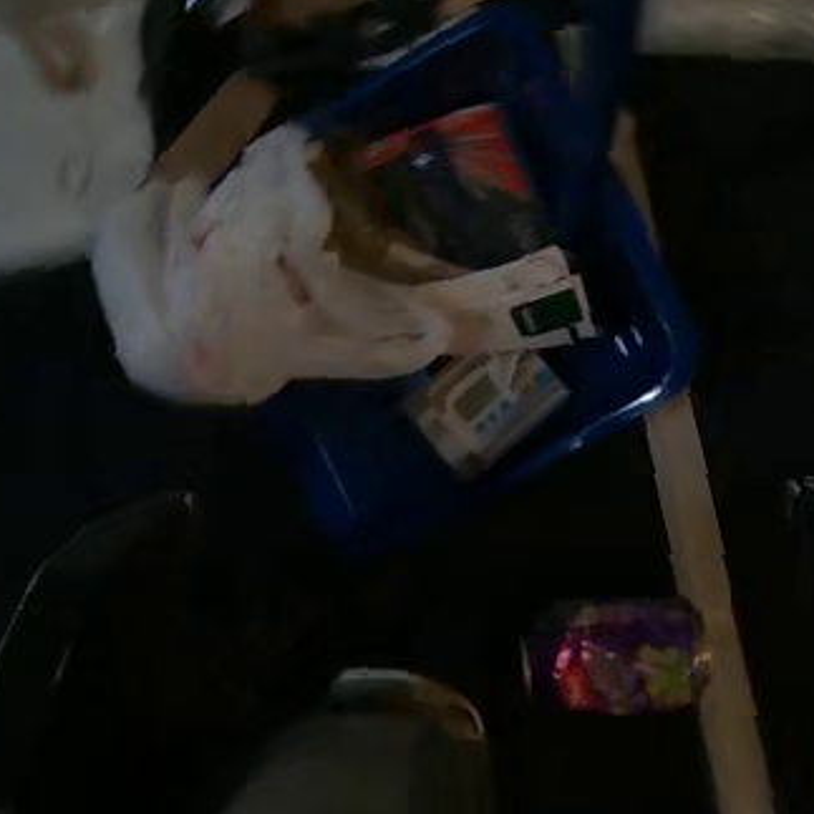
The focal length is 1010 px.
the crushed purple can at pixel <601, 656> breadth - 6.4 centimetres.
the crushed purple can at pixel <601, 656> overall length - 10.5 centimetres.
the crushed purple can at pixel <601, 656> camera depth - 57.6 centimetres.
